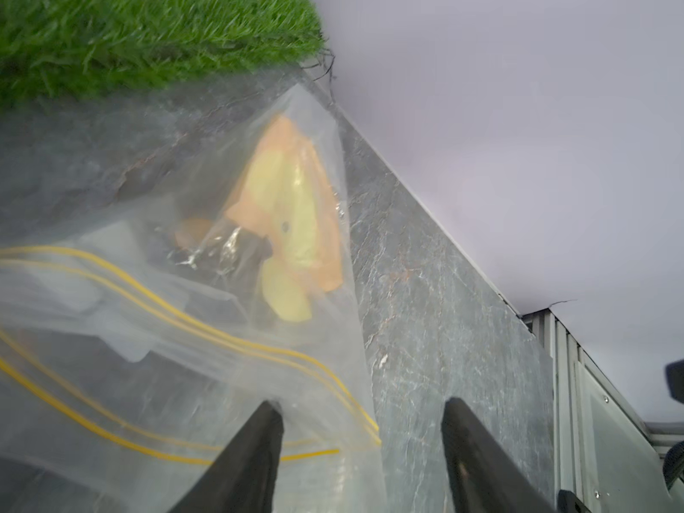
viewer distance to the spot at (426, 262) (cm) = 29.5
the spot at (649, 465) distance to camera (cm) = 38.9
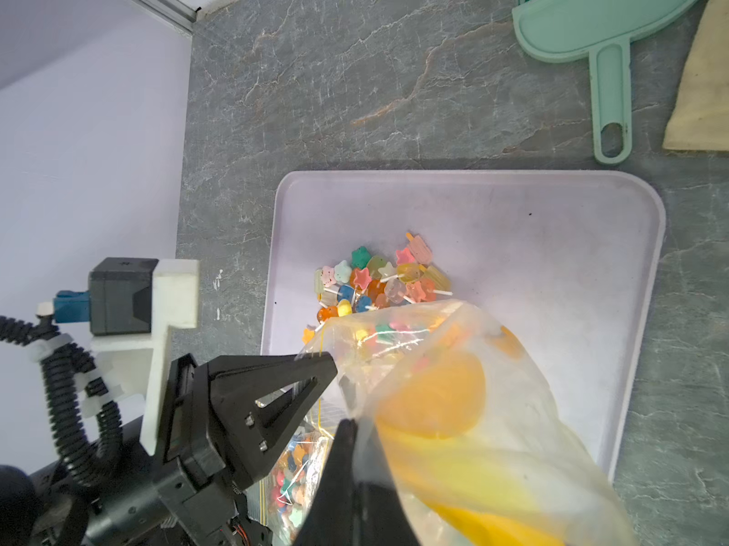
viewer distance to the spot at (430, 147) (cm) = 30.5
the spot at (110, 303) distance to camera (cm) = 14.5
